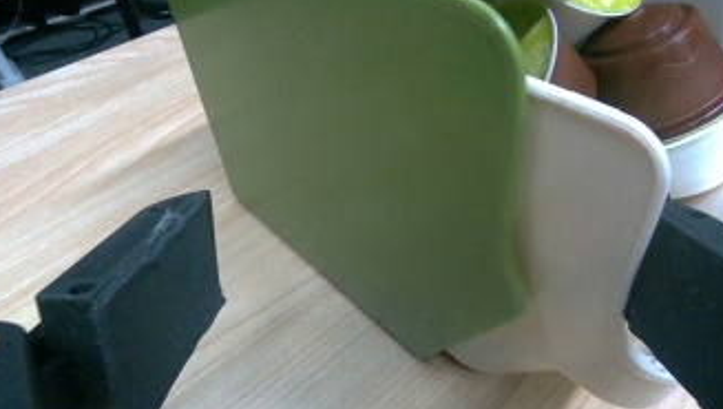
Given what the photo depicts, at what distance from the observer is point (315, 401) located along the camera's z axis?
16.2cm

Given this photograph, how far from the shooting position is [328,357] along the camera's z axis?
0.567 feet

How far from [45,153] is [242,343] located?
6.88 inches

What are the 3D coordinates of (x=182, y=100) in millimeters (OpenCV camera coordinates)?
(-109, -63, 294)

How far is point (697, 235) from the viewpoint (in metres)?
0.071

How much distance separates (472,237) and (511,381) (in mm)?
82

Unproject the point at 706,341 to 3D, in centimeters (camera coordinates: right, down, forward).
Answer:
(5.1, 2.0, 6.9)

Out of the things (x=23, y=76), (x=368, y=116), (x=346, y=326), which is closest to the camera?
(x=368, y=116)

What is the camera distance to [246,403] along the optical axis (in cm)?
16.3

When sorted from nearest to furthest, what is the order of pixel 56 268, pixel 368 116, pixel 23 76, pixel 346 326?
pixel 368 116 < pixel 346 326 < pixel 56 268 < pixel 23 76

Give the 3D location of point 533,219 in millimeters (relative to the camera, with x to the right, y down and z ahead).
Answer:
(32, 3, 89)

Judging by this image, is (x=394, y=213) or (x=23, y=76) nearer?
(x=394, y=213)

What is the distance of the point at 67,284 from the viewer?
6.4 centimetres

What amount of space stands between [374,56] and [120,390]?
2.94 inches

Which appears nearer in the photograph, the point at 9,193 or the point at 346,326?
the point at 346,326

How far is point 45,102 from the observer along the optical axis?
0.986 ft

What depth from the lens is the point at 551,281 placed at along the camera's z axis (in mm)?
95

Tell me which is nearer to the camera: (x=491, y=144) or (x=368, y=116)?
(x=491, y=144)

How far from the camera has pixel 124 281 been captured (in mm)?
67

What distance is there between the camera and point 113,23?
1.720 metres

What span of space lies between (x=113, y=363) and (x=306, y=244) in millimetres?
125

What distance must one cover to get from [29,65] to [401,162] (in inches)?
73.17

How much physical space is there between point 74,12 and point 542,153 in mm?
2069
